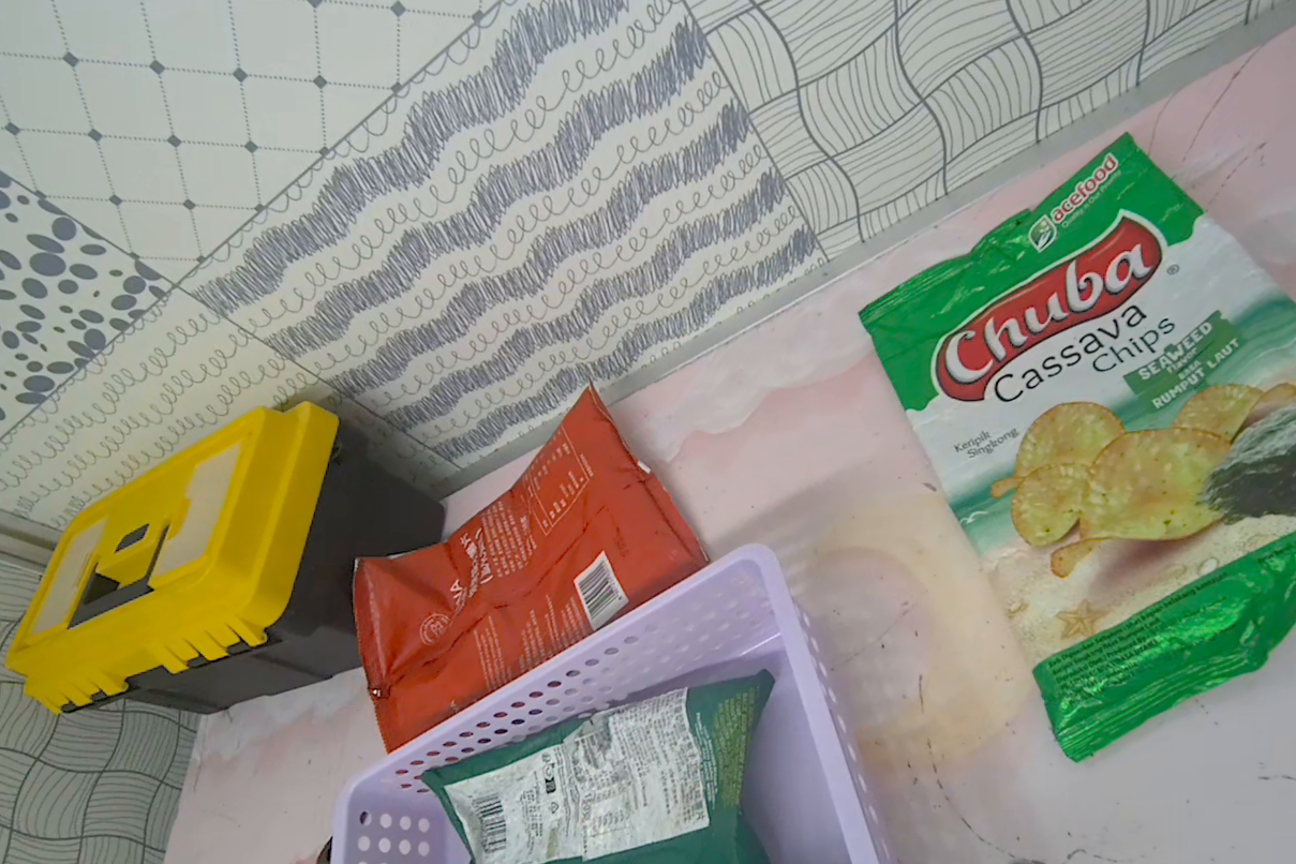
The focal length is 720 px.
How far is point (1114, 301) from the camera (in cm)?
41.3
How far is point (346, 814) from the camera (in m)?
0.47
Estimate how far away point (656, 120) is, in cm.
47.7
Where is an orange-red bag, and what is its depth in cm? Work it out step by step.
Pixel: (471, 607)
Endpoints: (360, 649), (652, 474)
Size in the image = √((652 − 360)² + (649 − 474)²) = 340 px
Actual size ≈ 27.2 cm
Depth = focal length × actual size / size in the image = 720 × 27.2 / 340 = 57.6 cm
